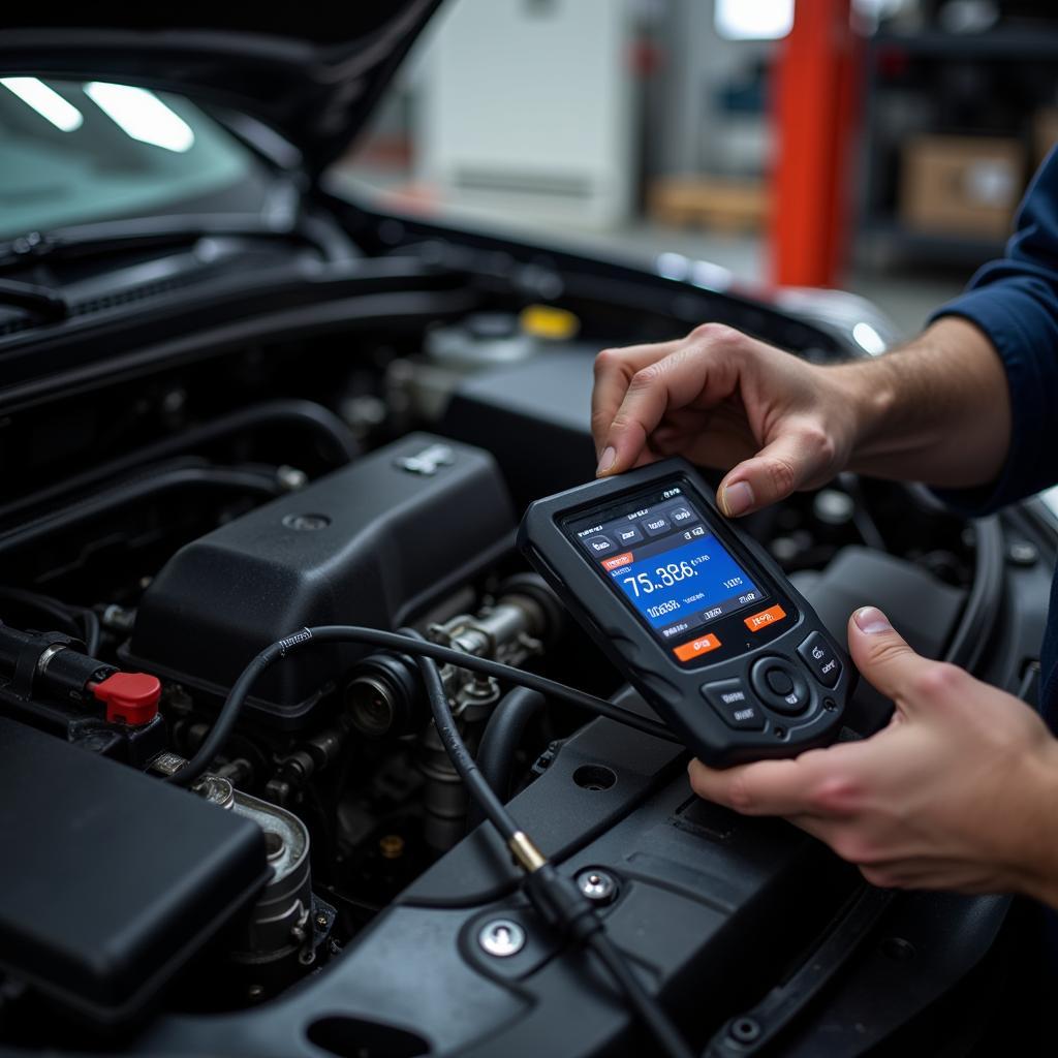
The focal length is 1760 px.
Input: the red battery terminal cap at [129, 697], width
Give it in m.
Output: The span of the red battery terminal cap at [129, 697] from edge to edge is 0.05 metres.
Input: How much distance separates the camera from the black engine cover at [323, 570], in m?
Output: The z-distance from the camera to the black engine cover at [323, 570] is 1.43 metres.
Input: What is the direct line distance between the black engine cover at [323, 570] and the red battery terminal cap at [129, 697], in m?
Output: Taking depth into account, the black engine cover at [323, 570] and the red battery terminal cap at [129, 697] are 0.21 metres apart.
